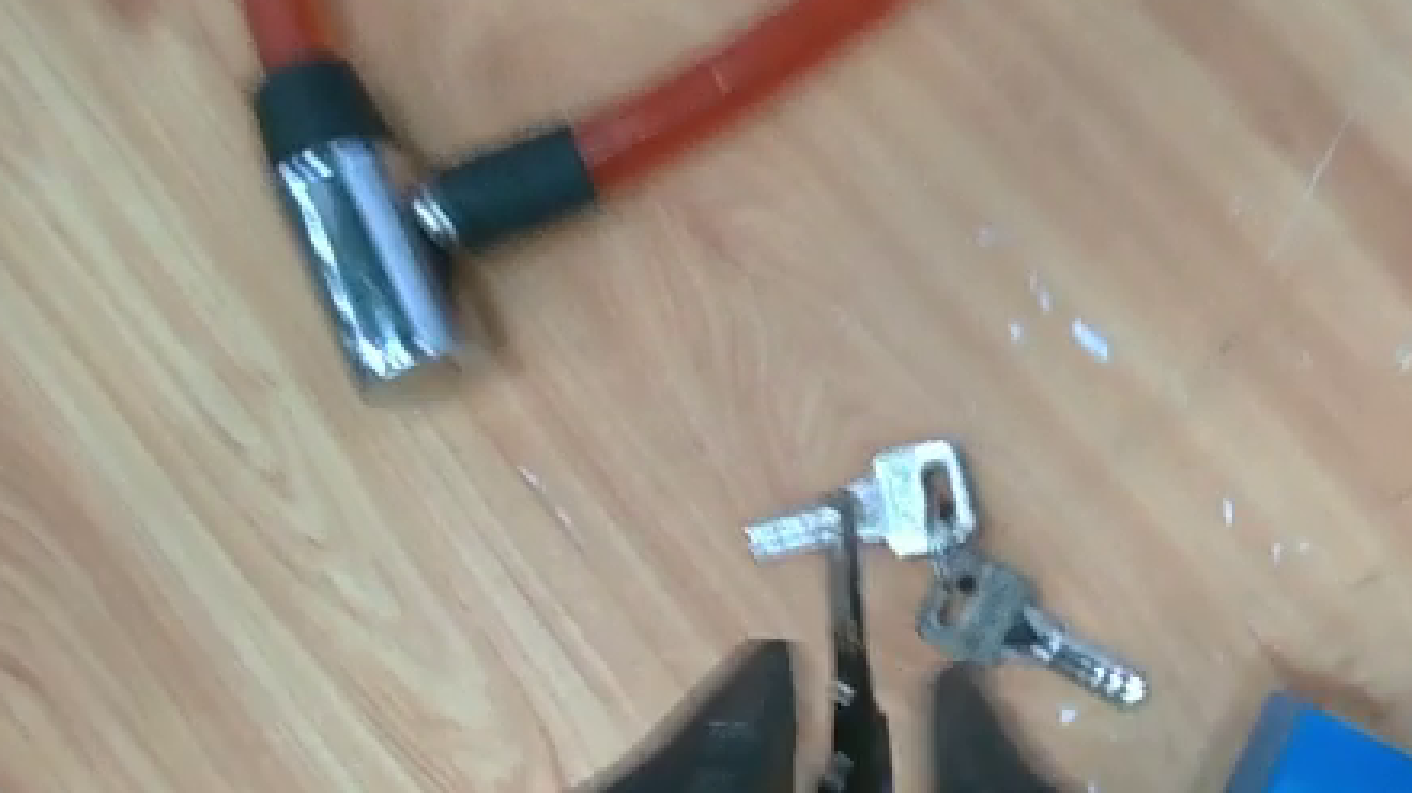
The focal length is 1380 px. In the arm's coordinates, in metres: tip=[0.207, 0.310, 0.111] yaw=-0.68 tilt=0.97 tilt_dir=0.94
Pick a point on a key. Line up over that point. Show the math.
Key: pixel (990, 621)
Spot straight below the gripper: (924, 659)
Offset right in the image ≈ 0.011 m
Offset up in the image ≈ 0.007 m
Image right, in the arm's axes = (cos(yaw), sin(yaw)) = (cos(-0.68), sin(-0.68)) = (0.778, -0.629)
Image up, in the arm's axes = (-sin(yaw), cos(yaw)) = (0.629, 0.778)
Move = offset right * image right + offset up * image up = 0.011 * (0.778, -0.629) + 0.007 * (0.629, 0.778) = (0.013, -0.001) m
Goal = tip + move = (0.207, 0.310) + (0.013, -0.001) = (0.220, 0.309) m
Length of the move = sqrt(0.013^2 + (-0.001)^2) = 0.013 m
Already lined up (within 0.02 m)? 0.013 < 0.02, so yes
